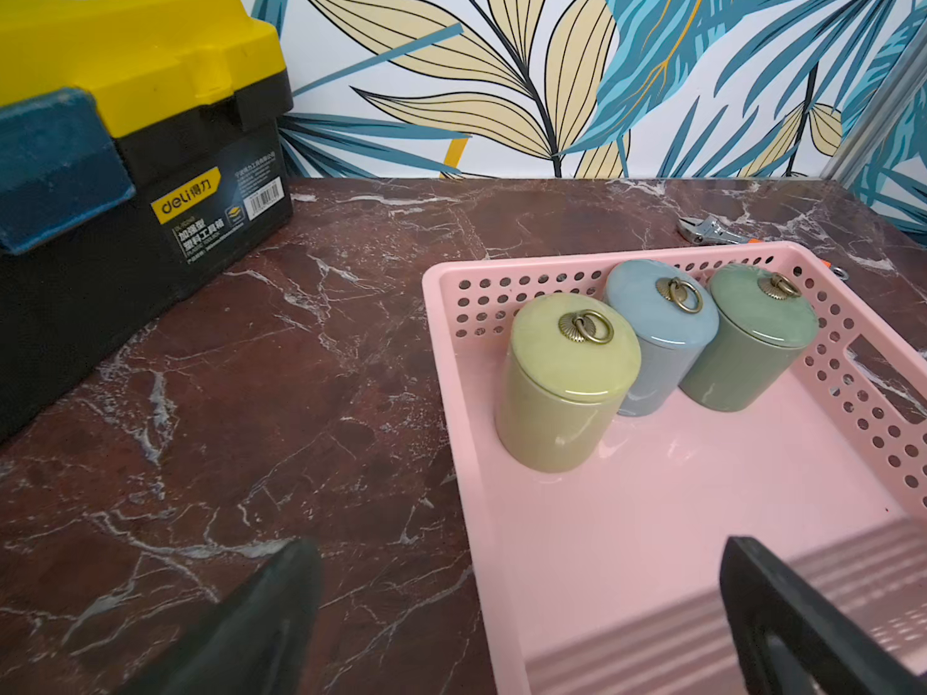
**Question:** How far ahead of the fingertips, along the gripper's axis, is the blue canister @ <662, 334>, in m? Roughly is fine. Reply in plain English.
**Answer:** Depth-wise, along the approach, the blue canister @ <662, 334> lies in front of the fingers by 0.17 meters.

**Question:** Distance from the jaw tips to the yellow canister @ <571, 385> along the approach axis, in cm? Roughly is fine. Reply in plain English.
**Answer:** The yellow canister @ <571, 385> lies ahead of the gripper tips, along the gripper axis, by 12 centimeters.

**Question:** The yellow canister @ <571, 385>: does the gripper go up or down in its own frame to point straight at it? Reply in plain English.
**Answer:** For pointing at the yellow canister @ <571, 385>, the required vertical shift in the tool frame is down.

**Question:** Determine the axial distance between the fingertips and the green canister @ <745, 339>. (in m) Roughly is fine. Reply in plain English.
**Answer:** For the fingertips to be even with the green canister @ <745, 339>, the arm must advance 0.19 meters.

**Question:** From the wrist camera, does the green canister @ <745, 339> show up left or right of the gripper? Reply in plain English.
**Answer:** With respect to the fingers, the green canister @ <745, 339> is located on the right.

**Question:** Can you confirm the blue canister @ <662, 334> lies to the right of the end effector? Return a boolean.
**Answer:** true

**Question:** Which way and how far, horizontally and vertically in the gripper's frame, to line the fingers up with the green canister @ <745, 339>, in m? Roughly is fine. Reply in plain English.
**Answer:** In the end effector's frame, pointing the fingers straight at the green canister @ <745, 339> calls for a shift of 0.16 meters right and 0.06 meters down.

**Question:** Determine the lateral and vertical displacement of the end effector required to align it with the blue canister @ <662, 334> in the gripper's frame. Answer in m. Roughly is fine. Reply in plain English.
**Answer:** To center the blue canister @ <662, 334> on the tool axis, the gripper moves 0.09 meters right and 0.04 meters down.

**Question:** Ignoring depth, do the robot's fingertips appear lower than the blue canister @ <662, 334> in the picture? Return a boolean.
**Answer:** True.

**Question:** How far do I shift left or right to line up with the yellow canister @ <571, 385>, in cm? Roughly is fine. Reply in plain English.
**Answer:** The left-right offset of the yellow canister @ <571, 385> with respect to the end effector is 3 centimeters right.

